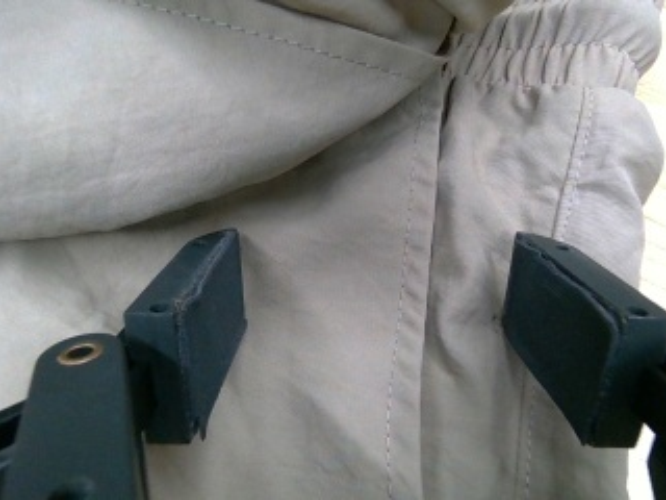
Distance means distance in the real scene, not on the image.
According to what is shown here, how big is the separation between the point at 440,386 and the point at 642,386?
0.035m

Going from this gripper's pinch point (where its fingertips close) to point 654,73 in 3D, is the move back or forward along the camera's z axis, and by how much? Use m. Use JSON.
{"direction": "forward", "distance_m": 0.037}

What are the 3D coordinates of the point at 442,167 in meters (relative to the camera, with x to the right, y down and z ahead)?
(0.027, -0.020, 0.109)

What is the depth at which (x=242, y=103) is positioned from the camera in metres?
0.098

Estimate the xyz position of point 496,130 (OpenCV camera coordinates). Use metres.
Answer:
(0.041, -0.030, 0.113)

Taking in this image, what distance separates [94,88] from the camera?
0.318 ft

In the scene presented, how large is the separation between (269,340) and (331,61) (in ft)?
0.188

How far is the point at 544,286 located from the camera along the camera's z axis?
7.8cm

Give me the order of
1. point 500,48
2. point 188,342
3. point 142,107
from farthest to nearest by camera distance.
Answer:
1. point 500,48
2. point 142,107
3. point 188,342

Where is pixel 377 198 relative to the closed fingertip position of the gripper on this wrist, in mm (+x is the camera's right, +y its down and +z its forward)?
(0, -21, -5)

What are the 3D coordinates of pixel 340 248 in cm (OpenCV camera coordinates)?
(0.2, 0.0, 10.2)

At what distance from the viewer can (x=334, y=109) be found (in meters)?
0.089

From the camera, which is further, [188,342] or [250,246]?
[250,246]

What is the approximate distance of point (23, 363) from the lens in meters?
0.092

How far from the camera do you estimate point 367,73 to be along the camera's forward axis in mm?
89

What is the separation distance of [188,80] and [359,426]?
75 millimetres

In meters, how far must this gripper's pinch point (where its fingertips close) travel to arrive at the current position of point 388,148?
0.034

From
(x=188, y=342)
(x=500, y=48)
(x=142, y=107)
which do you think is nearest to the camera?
(x=188, y=342)

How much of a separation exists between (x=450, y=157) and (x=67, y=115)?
0.086 metres

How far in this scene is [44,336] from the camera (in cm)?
9.5

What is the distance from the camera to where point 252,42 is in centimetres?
8.4

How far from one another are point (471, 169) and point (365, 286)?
38 mm

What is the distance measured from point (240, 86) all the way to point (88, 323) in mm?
60

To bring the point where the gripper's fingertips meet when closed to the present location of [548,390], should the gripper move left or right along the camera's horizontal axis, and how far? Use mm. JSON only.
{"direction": "right", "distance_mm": 26}

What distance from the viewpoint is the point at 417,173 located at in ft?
0.357

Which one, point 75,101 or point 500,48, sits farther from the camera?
point 500,48

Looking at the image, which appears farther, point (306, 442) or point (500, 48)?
point (500, 48)
